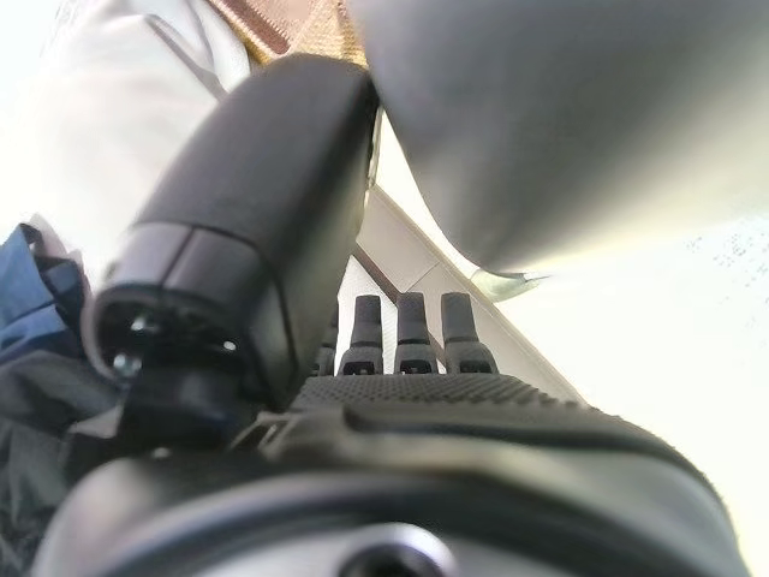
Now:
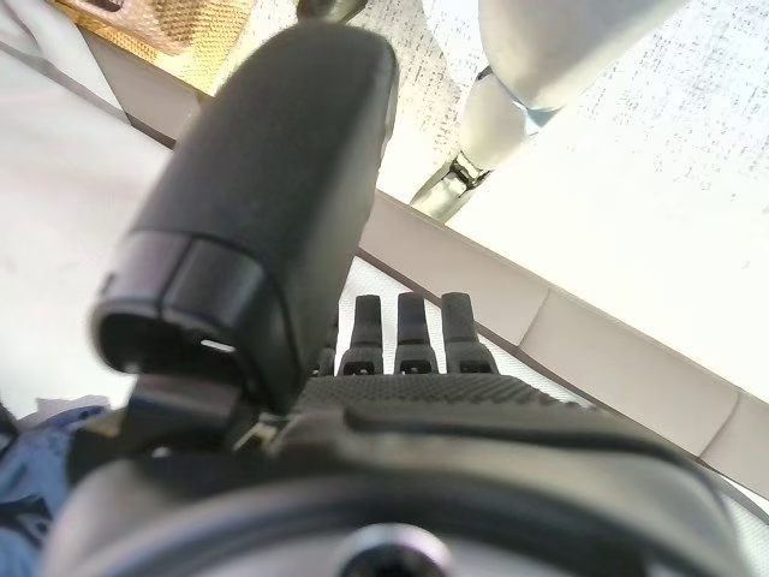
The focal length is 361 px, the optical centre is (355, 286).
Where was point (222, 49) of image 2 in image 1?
hidden
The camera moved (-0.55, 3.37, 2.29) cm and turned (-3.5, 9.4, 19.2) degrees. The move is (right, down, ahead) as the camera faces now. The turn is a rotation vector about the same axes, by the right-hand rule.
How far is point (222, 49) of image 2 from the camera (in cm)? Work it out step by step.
In image 1: hidden, so can't triangulate
Depth by eye ≈ 60.7 cm
